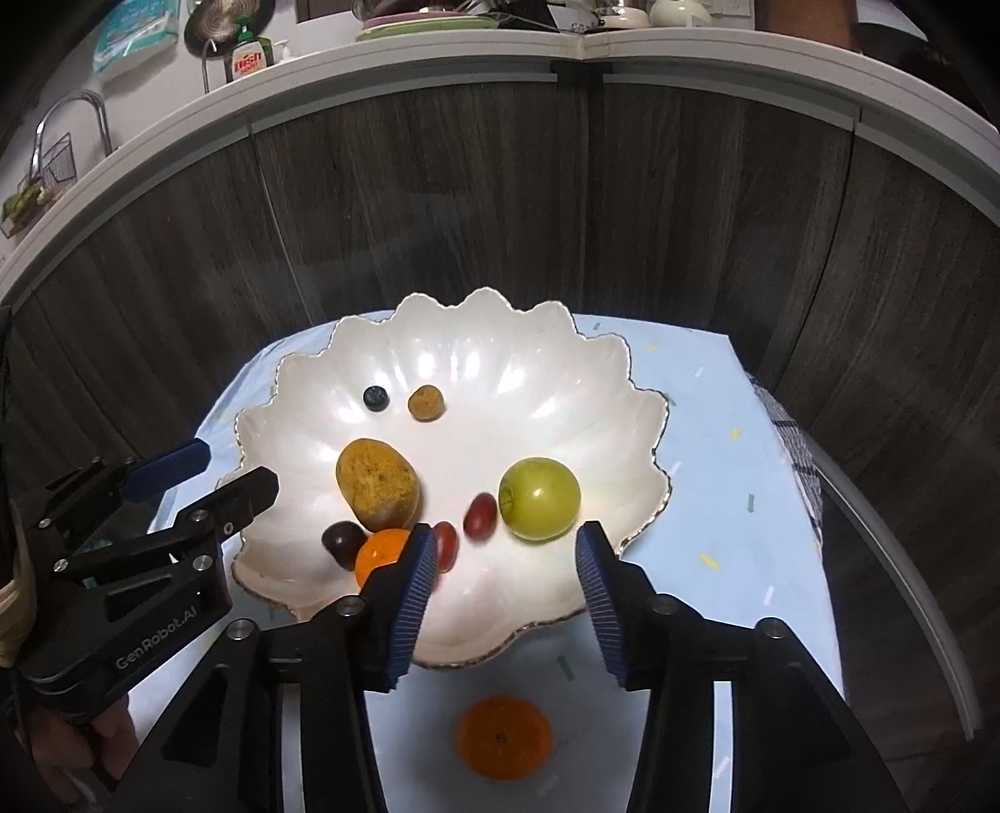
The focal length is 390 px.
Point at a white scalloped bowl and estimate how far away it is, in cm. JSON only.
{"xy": [529, 388], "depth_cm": 30.1}
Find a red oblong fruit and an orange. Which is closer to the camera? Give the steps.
Red oblong fruit: at (445, 531), depth ≈ 21.9 cm
Orange: at (501, 738), depth ≈ 13.0 cm
Compare the depths: 13.0 < 21.9
Answer: orange
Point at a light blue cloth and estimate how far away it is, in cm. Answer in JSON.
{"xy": [741, 566], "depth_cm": 20.2}
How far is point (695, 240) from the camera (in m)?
0.37
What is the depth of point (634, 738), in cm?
14.5
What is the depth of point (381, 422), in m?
0.30
